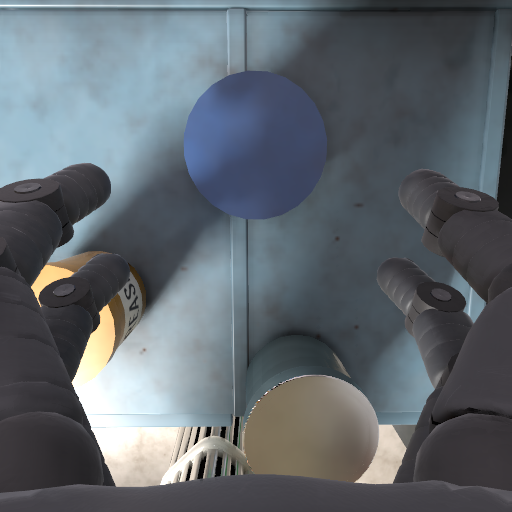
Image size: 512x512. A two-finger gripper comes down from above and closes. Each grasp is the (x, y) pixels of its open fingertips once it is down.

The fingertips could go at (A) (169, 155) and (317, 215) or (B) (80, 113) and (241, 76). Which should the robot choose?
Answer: A

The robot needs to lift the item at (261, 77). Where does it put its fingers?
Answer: [[174, 147], [335, 160]]

